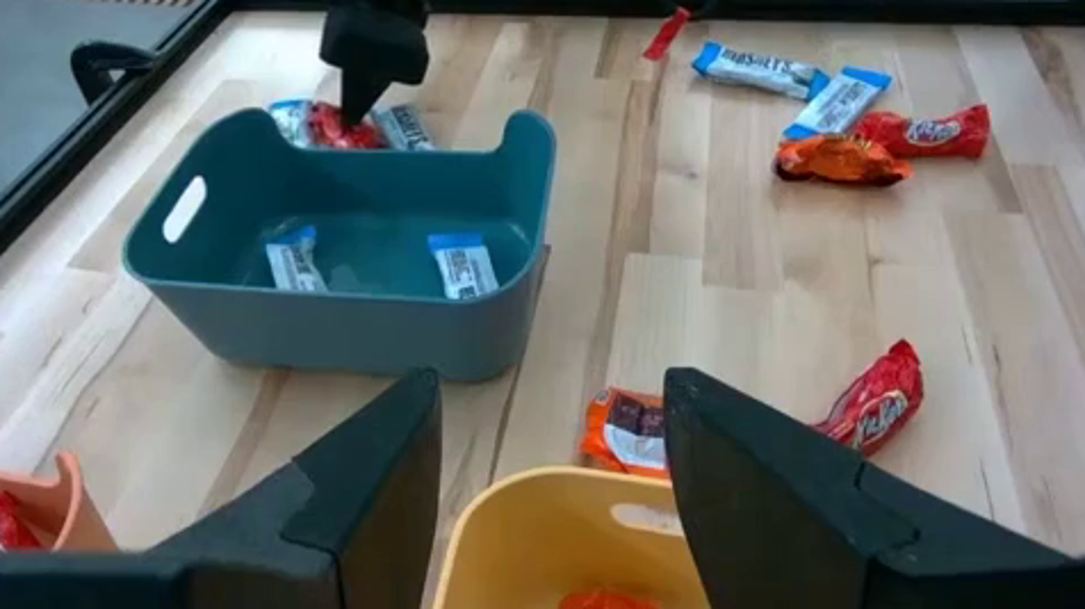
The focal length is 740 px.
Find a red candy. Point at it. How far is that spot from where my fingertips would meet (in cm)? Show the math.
Where the fingertips would meet: pixel (555, 398), depth ~ 11.0 cm
Red candy: pixel (953, 135), depth ~ 45.0 cm
Ahead = object depth - fingertip depth = 45.0 - 11.0 = 34.0 cm
Right of the fingertips ~ 27.7 cm
Down from the fingertips ~ -10.1 cm
Straight-line distance = sqrt(ahead**2 + right**2 + down**2) = sqrt(34.0**2 + 27.7**2 + (-10.1)**2) = 45.0 cm
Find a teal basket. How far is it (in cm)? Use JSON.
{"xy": [249, 190], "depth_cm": 44.2}
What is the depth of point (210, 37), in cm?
66.9
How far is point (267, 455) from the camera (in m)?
0.358
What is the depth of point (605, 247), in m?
0.435
